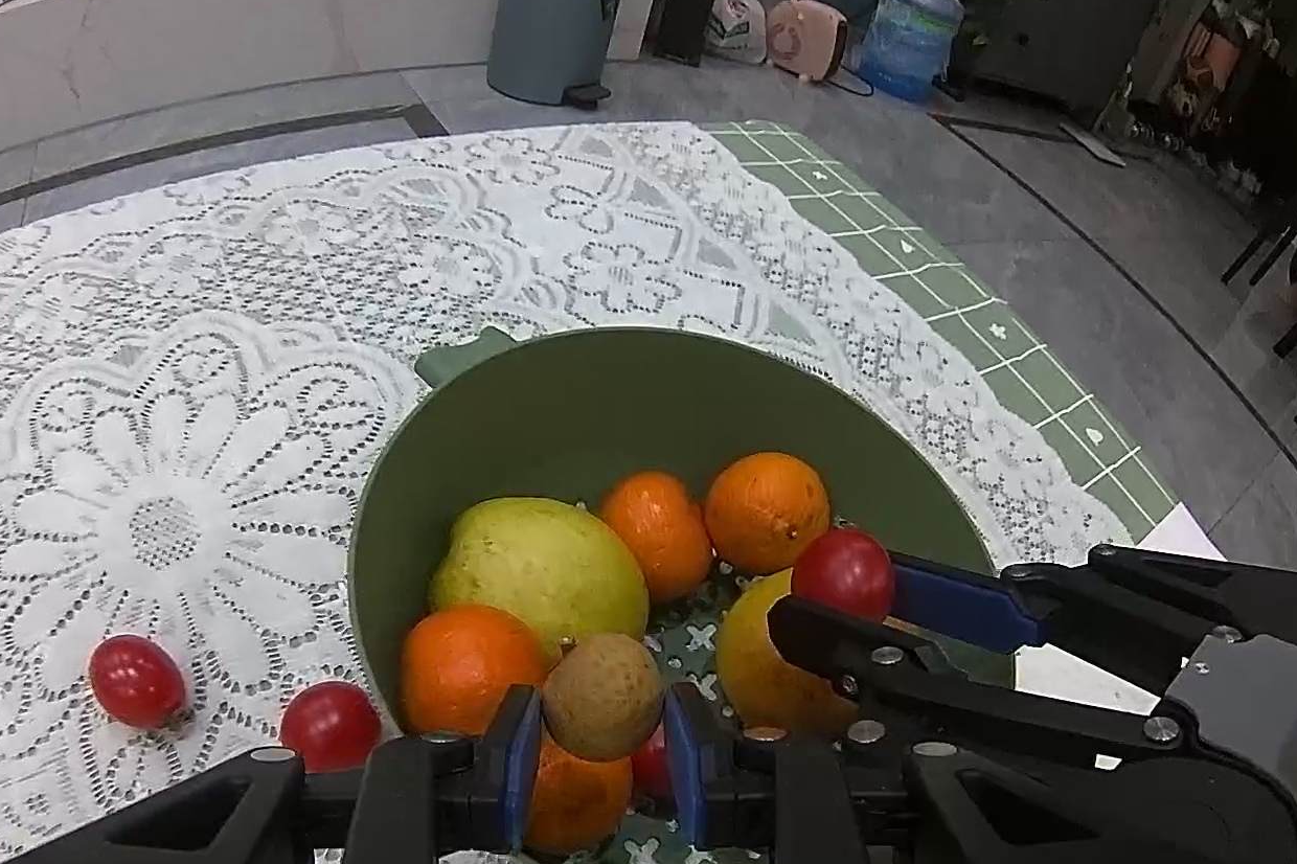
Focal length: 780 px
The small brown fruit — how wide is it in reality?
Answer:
Roughly 2.5 centimeters.
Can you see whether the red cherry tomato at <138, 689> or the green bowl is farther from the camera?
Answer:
The green bowl.
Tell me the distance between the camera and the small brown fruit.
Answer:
Roughly 14.5 centimeters.
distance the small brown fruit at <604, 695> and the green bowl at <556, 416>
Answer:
Roughly 14.0 centimeters.
